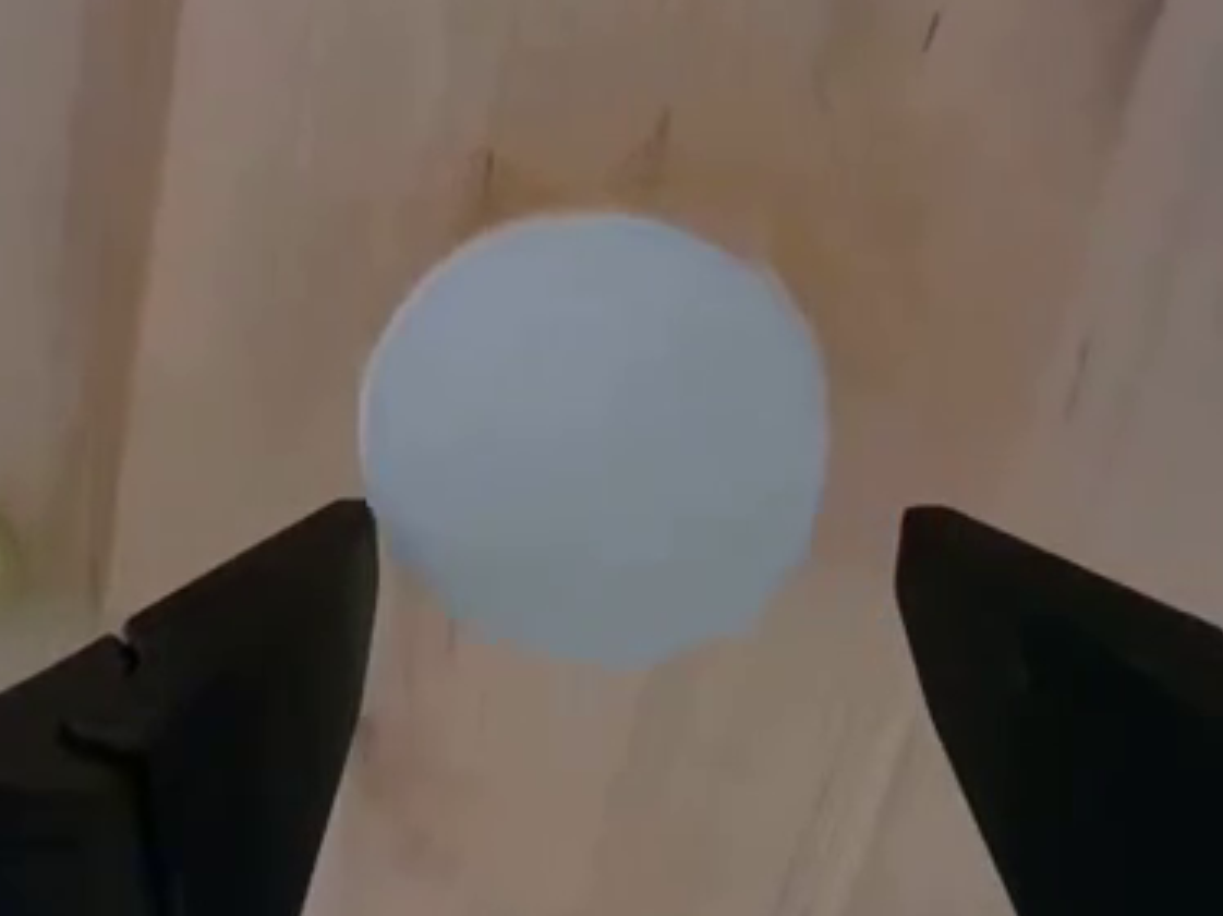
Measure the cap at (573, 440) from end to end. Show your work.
Actual size ≈ 4.4 cm
Endpoints: (361, 440), (825, 440)
Size in pixels = 825 - 361 = 464 px
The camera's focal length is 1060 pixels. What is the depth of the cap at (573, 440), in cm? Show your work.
Depth = focal length · actual size / size in pixels = 1060 · 4.4 / 464 = 10.1 cm
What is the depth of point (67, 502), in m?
0.176
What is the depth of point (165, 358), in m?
0.170
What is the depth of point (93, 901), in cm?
5.4
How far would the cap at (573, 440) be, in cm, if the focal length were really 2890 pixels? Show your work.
Depth = focal length · actual size / size in pixels = 2890 · 4.4 / 464 = 27.4 cm
